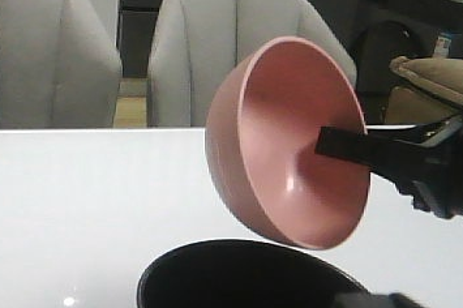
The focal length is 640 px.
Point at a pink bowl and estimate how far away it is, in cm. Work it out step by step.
Position in the image: (298, 196)
Opposite edges: (287, 37), (287, 243)
Size in the image = 243 - 37 = 206 px
True size ≈ 13.0 cm
Depth = focal length × true size / size in the image = 640 × 13.0 / 206 = 40.4 cm
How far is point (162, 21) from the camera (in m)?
1.355
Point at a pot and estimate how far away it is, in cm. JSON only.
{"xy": [224, 307], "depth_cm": 53.0}
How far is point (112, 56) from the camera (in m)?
1.300
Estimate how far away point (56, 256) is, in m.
0.637
